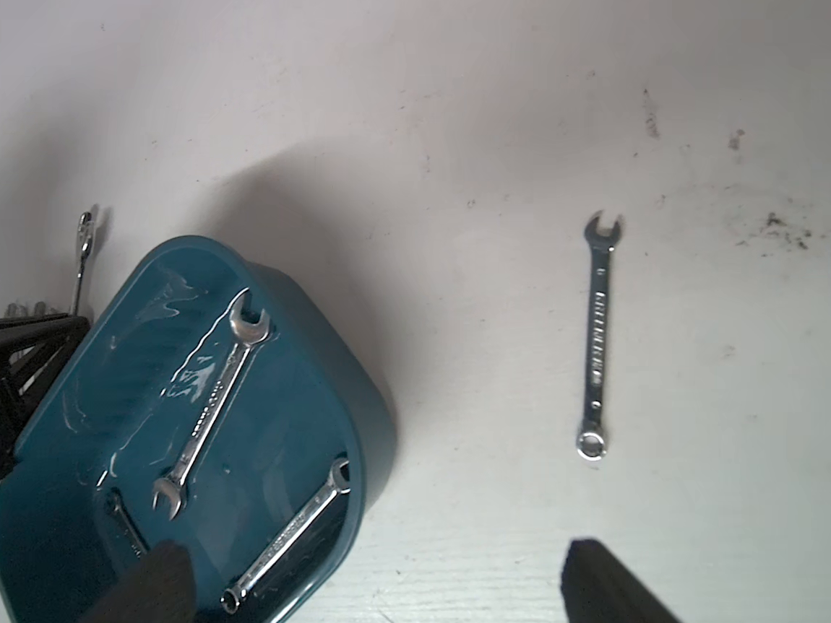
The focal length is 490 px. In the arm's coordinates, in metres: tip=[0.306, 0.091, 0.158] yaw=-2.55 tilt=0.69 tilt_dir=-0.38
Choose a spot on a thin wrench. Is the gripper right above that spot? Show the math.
Thin wrench: at (127, 523)
Going straight down, the gripper lands at: (510, 428)
Error right in the image ≈ -0.249 m
Error up in the image ≈ -0.078 m
Image right, in the arm's axes = (cos(yaw), sin(yaw)) = (cos(-2.55), sin(-2.55)) = (-0.830, -0.558)
Image up, in the arm's axes = (-sin(yaw), cos(yaw)) = (0.558, -0.830)
Move = error right * image right + error up * image up = -0.249 * (-0.830, -0.558) + (-0.078) * (0.558, -0.830) = (0.163, 0.204) m
New position = tip + move = (0.306, 0.091) + (0.163, 0.204) = (0.469, 0.295) m
Length of the move = sqrt(0.163^2 + 0.204^2) = 0.261 m
Lined up (within 0.02 m)? 0.261 >= 0.02, so no
